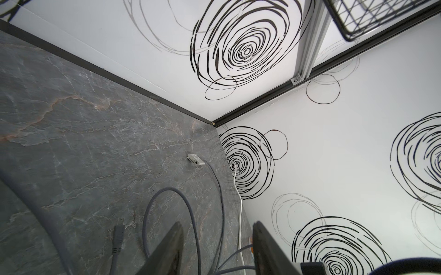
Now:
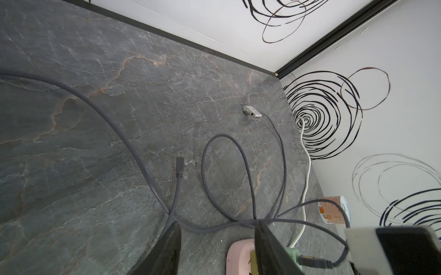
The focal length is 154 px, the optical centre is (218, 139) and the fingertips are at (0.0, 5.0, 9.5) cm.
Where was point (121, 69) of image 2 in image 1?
[47, 111]
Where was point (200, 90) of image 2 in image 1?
[146, 138]
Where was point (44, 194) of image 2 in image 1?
out of view
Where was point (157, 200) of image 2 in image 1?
out of view
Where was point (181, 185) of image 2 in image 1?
[118, 260]
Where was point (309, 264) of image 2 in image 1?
out of view
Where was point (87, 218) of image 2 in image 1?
out of view
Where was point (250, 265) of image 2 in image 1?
out of view
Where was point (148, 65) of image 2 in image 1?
[87, 109]
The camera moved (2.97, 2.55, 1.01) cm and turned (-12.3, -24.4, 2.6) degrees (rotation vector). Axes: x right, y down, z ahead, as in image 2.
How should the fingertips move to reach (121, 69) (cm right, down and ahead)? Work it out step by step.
Same point in image 1: (47, 111)
Lens distortion: small
Without the rotation = (47, 111) rotated by (12.3, 24.4, -2.6) degrees = (145, 93)
Parallax in x = 145 - 121 = 24 px
Pixels from centre = 145 - 218 = -73 px
Depth = (focal length * move right - pixels from centre * move ahead) / parallax = (154 * 2.97 - (-73) * 1.01) / 24 = (457.38 - (-73.73)) / 24 = 531.11 / 24 = 22.1 cm
Right of the camera ~ -14.0 cm
Down from the camera ~ -9.4 cm
From the fingertips = (right, down, depth) - fingertips = (-14.0, -9.4, 22.1) - (0.0, 5.0, 9.5) = (-14.0, -14.4, 12.6) cm
Between the fingers? no
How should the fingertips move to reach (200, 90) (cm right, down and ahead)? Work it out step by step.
Same point in image 1: (146, 138)
Lens distortion: small, but non-square pixels can throw off triangulation
Depth by eye ~ 30.5 cm
Right of the camera ~ -3.7 cm
Down from the camera ~ -8.9 cm
From the fingertips = (right, down, depth) - fingertips = (-3.7, -8.9, 30.5) - (0.0, 5.0, 9.5) = (-3.7, -13.9, 21.0) cm
Between the fingers? no
